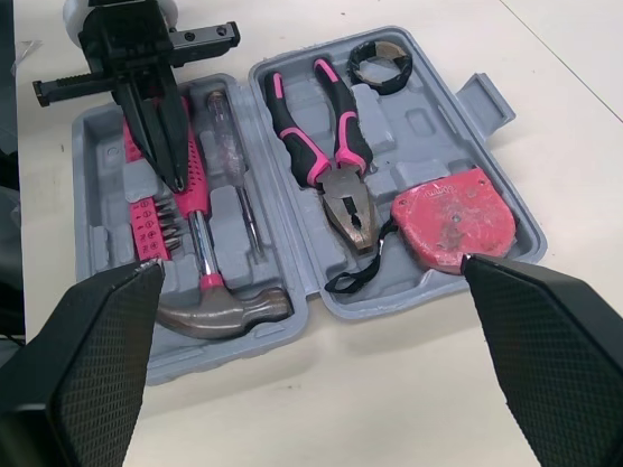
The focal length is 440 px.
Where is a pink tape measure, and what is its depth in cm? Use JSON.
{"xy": [447, 217], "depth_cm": 23.7}
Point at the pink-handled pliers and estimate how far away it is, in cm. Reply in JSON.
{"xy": [343, 186], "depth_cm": 25.7}
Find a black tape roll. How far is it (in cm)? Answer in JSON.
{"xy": [379, 64], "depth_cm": 31.3}
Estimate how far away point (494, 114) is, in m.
0.258
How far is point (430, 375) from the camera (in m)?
0.215
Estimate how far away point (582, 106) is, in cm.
28.6
